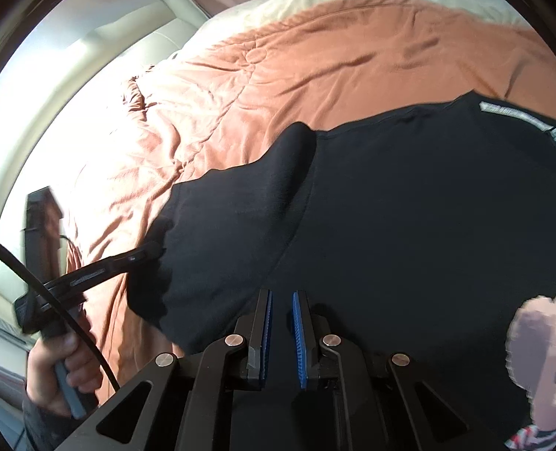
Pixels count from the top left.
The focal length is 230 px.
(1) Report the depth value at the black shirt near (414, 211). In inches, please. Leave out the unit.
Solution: 4.8
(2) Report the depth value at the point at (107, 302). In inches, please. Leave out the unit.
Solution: 9.7
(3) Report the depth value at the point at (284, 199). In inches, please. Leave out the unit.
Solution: 6.4
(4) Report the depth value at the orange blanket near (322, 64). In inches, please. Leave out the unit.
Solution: 10.8
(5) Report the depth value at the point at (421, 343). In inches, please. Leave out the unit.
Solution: 3.5
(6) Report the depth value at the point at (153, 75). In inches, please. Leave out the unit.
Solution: 18.2
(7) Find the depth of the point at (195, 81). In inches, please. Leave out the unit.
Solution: 17.1
